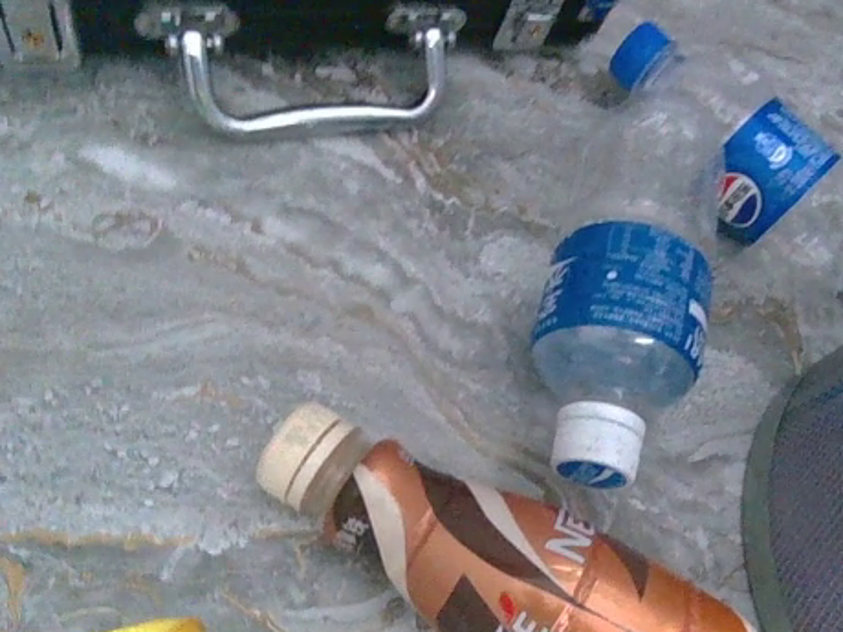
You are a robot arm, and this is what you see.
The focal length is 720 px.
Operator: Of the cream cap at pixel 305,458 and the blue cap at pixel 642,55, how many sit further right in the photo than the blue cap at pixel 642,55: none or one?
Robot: none
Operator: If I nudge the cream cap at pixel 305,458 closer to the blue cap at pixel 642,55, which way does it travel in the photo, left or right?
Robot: right
